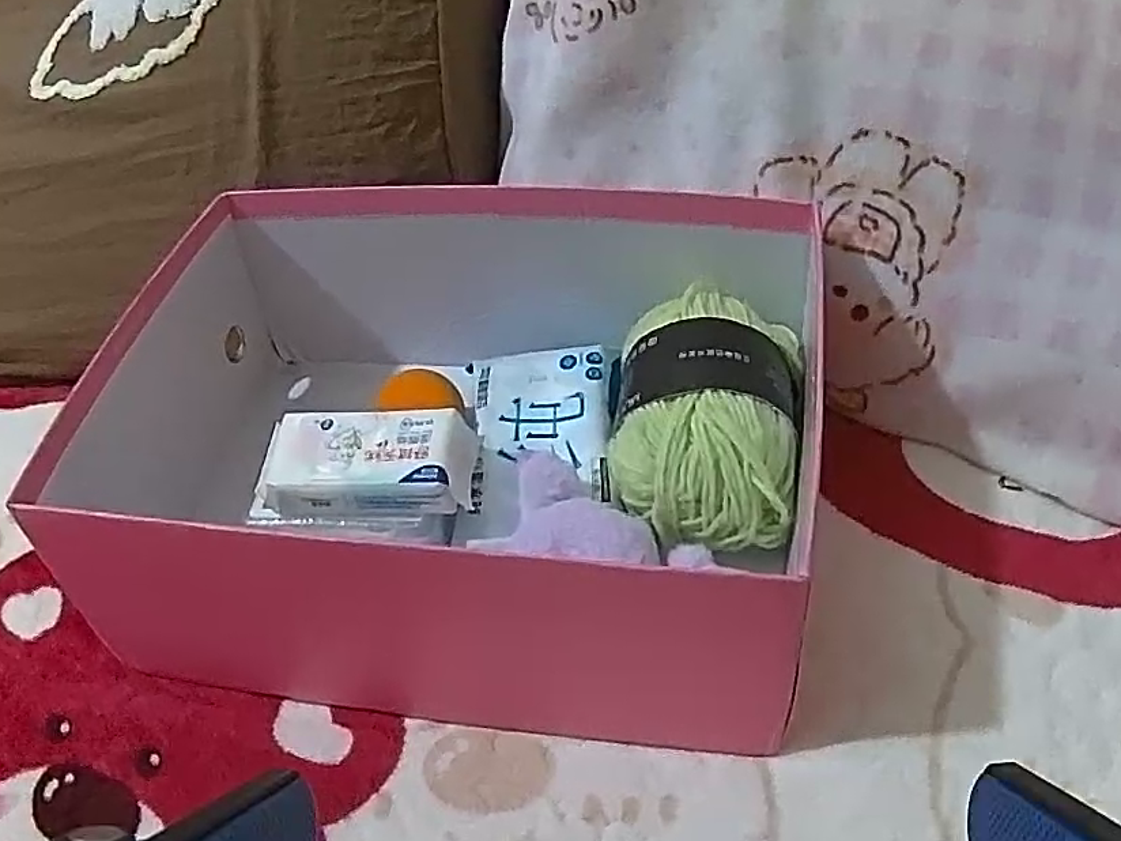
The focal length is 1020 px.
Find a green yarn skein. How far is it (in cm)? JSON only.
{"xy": [710, 436], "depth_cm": 37.9}
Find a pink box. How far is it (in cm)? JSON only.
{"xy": [425, 633], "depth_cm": 33.1}
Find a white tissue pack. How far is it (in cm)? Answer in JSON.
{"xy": [370, 463], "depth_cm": 39.2}
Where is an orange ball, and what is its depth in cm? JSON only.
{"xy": [421, 391], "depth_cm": 44.3}
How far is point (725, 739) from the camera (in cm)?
35.8
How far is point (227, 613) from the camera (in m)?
0.343
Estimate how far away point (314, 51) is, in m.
0.425
